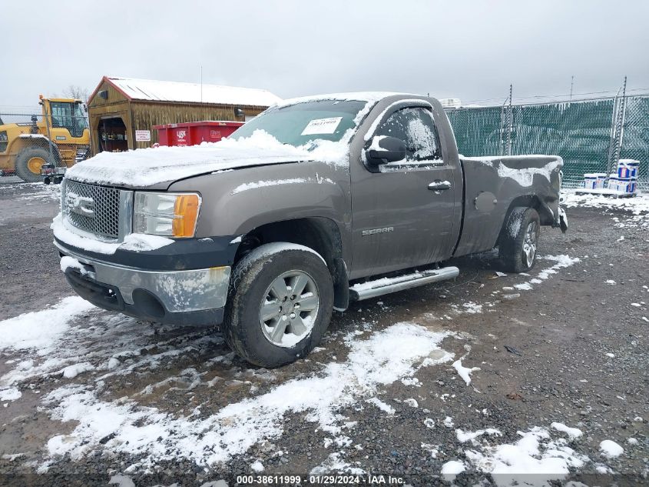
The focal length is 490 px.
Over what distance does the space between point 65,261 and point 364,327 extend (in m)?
2.34

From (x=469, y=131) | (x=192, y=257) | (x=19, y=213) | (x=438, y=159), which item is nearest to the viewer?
(x=192, y=257)

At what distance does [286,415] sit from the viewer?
2.82 meters

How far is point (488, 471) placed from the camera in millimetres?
2359

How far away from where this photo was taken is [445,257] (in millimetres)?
4707

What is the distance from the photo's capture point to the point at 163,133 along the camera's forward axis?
13781 millimetres

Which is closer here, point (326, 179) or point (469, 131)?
point (326, 179)

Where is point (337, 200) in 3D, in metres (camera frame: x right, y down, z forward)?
(0.09, -0.31, 3.59)

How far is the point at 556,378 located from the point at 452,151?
2.21 m

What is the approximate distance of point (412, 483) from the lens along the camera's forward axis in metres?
2.29

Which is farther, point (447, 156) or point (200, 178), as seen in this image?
point (447, 156)

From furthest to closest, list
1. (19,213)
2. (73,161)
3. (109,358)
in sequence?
(73,161), (19,213), (109,358)

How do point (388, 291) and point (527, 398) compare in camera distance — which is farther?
point (388, 291)

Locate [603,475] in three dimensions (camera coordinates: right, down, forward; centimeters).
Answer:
(132, 110, 234)

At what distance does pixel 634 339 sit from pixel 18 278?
6.27 m

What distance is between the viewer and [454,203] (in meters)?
4.56

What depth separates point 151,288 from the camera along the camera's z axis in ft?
9.57

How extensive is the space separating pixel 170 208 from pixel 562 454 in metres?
2.49

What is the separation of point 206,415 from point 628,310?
157 inches

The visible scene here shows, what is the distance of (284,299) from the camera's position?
3381mm

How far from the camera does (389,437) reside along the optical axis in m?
2.62

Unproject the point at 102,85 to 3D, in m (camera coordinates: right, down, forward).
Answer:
(-9.22, -6.54, 20.55)

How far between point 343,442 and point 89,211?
2.21 m
